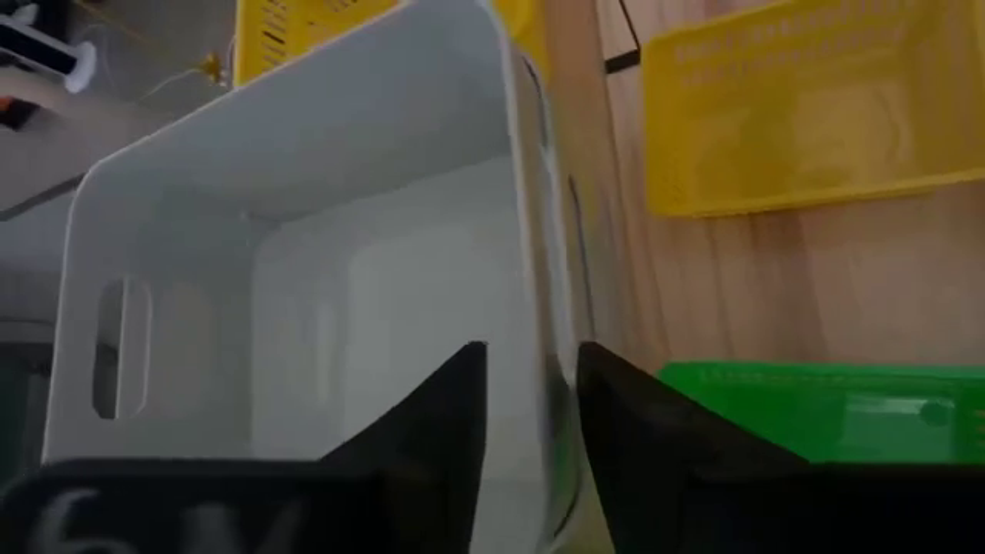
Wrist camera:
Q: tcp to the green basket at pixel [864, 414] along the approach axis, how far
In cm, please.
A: 12.5 centimetres
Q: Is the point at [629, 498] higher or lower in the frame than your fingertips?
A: lower
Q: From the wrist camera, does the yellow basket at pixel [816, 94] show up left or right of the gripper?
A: right
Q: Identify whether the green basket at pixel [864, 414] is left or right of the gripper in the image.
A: right
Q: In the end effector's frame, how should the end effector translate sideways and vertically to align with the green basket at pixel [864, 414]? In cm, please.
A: 18.4 centimetres right and 9.9 centimetres down
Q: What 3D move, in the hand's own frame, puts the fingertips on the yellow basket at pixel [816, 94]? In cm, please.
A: 18.2 centimetres right, 6.0 centimetres up and 22.2 centimetres forward
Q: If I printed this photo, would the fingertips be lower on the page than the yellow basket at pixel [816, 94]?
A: yes
